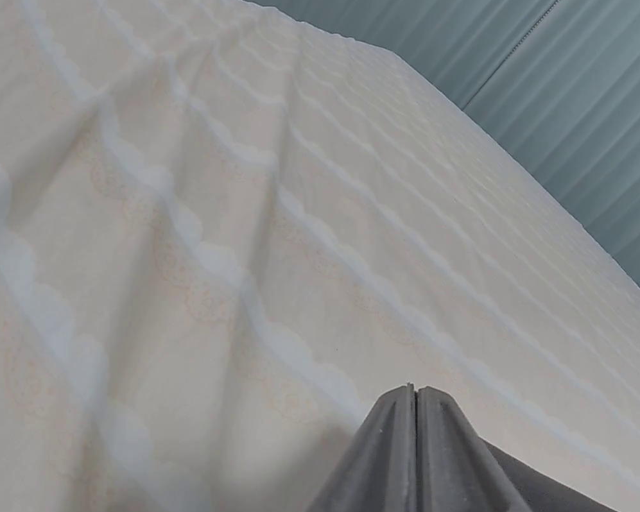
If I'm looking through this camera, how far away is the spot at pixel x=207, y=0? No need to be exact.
Close to 39 cm.

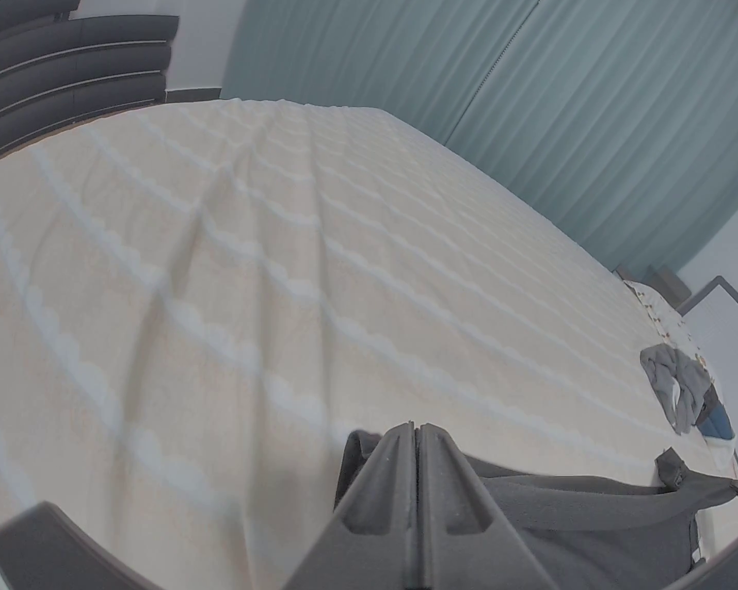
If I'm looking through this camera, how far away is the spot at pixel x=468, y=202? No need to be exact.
Close to 57 cm.

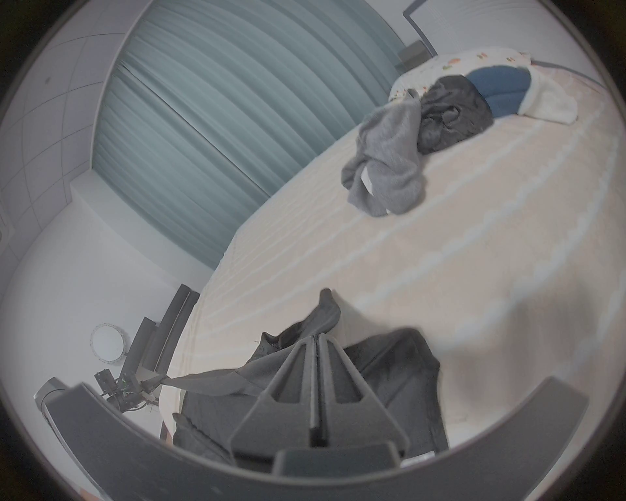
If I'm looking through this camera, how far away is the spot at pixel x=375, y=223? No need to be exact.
Close to 25 cm.

